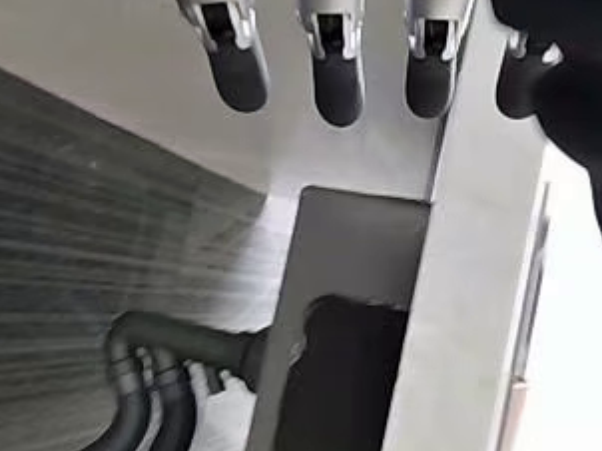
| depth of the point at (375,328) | 45.6 cm |
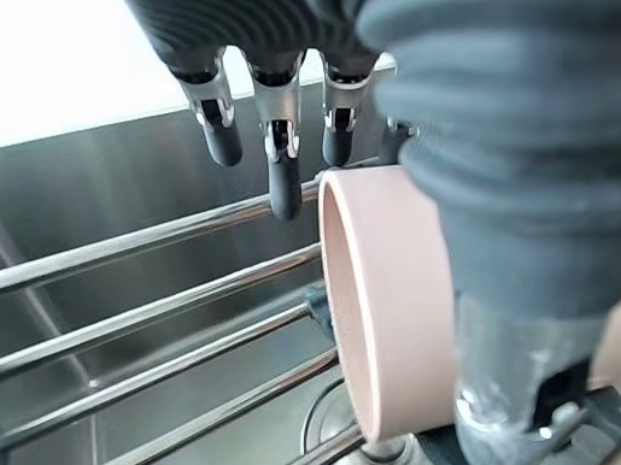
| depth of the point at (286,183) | 17.4 cm |
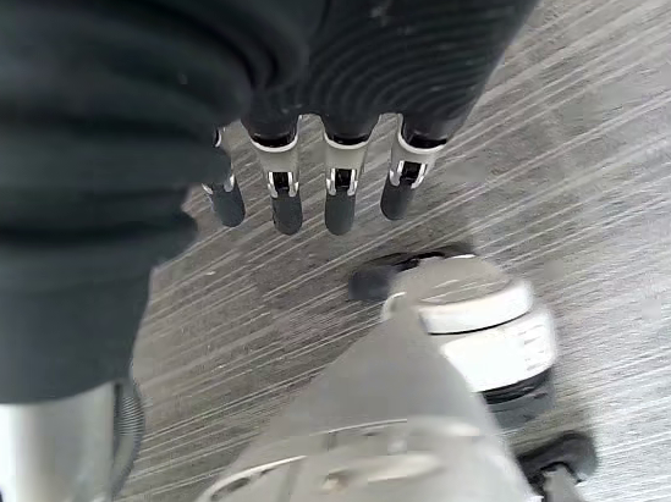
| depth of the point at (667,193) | 51.2 cm |
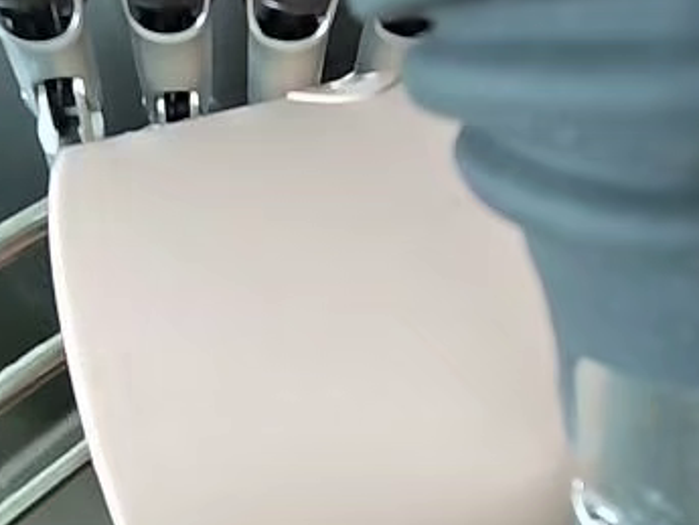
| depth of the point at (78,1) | 11.2 cm |
